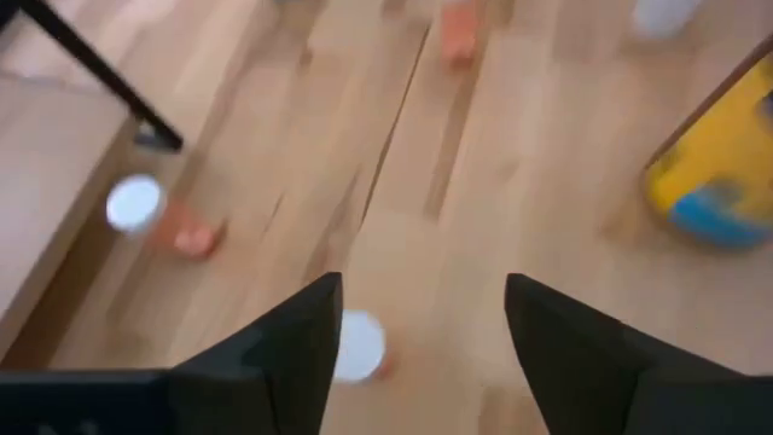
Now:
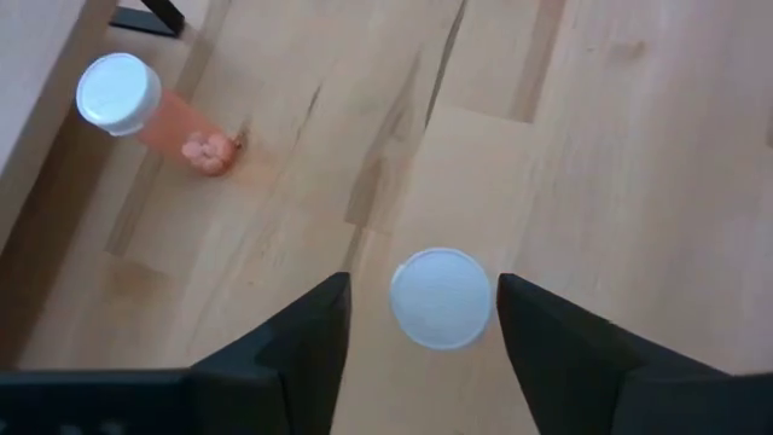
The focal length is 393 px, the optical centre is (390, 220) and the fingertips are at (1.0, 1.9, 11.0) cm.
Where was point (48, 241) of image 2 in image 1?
[54, 316]
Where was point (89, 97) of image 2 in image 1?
[115, 210]
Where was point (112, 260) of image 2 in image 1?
[109, 330]
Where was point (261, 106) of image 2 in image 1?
[239, 206]
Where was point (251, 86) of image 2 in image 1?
[232, 190]
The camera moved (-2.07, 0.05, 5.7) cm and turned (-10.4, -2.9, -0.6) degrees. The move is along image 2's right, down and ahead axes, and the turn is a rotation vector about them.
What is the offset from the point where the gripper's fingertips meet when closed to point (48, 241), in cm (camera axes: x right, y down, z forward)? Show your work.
Same point in image 1: (54, 316)
Lens distortion: small
Without the rotation = (54, 316) rotated by (10.4, 2.9, 0.6) degrees = (94, 237)
Shift in x = 94 - 48 = 46 px
Pixels from centre = 94 - 390 = -296 px
Depth = (focal length * move right - pixels from centre * move ahead) / shift = (393 * (-2.07) - (-296) * 5.7) / 46 = (-813.51 - (-1687.2)) / 46 = 873.69 / 46 = 19.0 cm
Right of the camera ≈ -16.8 cm
Down from the camera ≈ 1.0 cm
Offset = (right, down, depth) - fingertips = (-16.8, 1.0, 19.0) - (1.0, 1.9, 11.0) = (-17.8, -0.9, 8.0) cm
Would the fingertips close on that exact spot? no
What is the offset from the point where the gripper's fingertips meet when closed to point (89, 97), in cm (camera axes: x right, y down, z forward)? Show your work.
Same point in image 1: (115, 210)
Lens distortion: small
Without the rotation = (115, 210) rotated by (10.4, 2.9, 0.6) degrees = (139, 136)
Shift in x = 139 - 89 = 50 px
Pixels from centre = 139 - 390 = -251 px
Depth = (focal length * move right - pixels from centre * move ahead) / shift = (393 * (-2.07) - (-251) * 5.7) / 50 = (-813.51 - (-1430.7)) / 50 = 617.19 / 50 = 12.3 cm
Right of the camera ≈ -9.6 cm
Down from the camera ≈ -3.9 cm
Offset = (right, down, depth) - fingertips = (-9.6, -3.9, 12.3) - (1.0, 1.9, 11.0) = (-10.6, -5.8, 1.3) cm
Would the fingertips close on that exact spot? no
